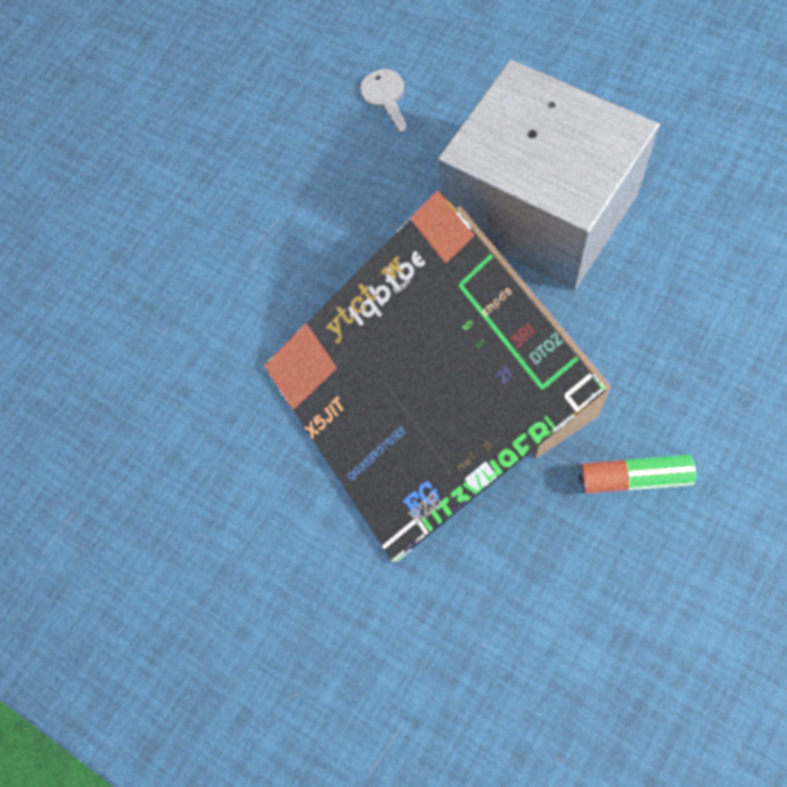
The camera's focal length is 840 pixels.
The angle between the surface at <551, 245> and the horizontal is 90 degrees.
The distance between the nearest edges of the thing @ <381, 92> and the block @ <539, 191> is 5.1 centimetres.
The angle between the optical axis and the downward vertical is 21 degrees.
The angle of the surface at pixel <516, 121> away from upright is 90 degrees.
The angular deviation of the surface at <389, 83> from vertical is 90 degrees.
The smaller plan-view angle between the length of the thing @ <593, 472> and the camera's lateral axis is 4 degrees.
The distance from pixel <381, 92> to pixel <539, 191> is 14.8 centimetres.
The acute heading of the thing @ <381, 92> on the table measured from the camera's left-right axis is 49 degrees.
